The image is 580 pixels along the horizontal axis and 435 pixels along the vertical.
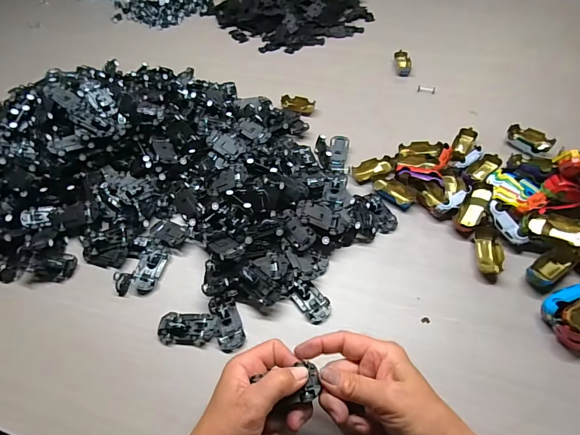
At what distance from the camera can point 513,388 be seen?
35.8 centimetres

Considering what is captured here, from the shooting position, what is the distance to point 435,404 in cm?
26.6

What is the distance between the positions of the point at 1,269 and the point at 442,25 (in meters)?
0.952

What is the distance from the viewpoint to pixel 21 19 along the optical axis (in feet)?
3.066

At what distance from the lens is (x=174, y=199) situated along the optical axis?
1.650 ft

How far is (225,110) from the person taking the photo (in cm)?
59.6

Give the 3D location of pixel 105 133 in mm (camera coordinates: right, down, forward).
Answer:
(-258, -118, 493)

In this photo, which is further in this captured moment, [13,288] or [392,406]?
[13,288]

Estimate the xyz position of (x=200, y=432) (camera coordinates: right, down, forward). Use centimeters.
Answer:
(-6.8, 16.3, 26.9)

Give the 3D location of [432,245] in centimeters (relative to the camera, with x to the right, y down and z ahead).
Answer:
(18.4, 3.6, 46.1)

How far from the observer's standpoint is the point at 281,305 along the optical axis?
0.414 m

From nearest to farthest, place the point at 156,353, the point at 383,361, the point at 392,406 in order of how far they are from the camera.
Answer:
the point at 392,406 < the point at 383,361 < the point at 156,353

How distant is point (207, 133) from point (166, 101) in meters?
0.109

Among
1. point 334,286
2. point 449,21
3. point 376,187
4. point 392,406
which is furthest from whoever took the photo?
point 449,21

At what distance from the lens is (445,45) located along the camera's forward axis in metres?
0.770

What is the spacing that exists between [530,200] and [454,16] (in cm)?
57.9

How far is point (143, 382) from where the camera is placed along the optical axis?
372 millimetres

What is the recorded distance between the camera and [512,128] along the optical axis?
56.3cm

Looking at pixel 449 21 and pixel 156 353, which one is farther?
pixel 449 21

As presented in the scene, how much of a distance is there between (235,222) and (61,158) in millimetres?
265

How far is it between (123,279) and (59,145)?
0.216 m

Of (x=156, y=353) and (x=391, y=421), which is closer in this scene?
(x=391, y=421)

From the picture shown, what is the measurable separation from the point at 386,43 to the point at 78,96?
2.044ft
